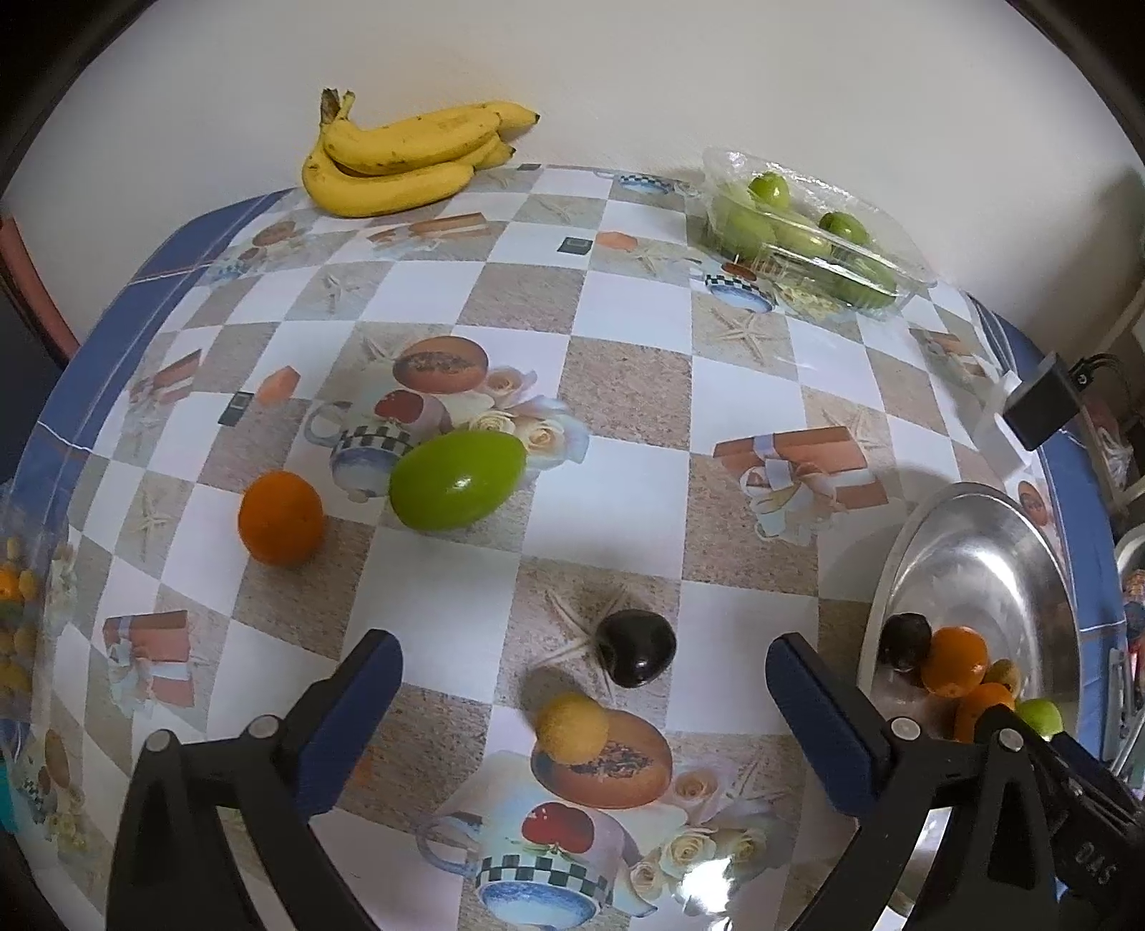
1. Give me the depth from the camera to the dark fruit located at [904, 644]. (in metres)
0.145
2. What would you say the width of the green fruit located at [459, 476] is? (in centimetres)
3.5
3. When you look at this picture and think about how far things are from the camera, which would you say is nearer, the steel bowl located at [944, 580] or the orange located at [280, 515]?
orange
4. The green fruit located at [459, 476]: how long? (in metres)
0.055
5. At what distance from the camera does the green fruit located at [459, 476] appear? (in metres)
0.154
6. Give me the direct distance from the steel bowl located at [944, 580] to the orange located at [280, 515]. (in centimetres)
31.6
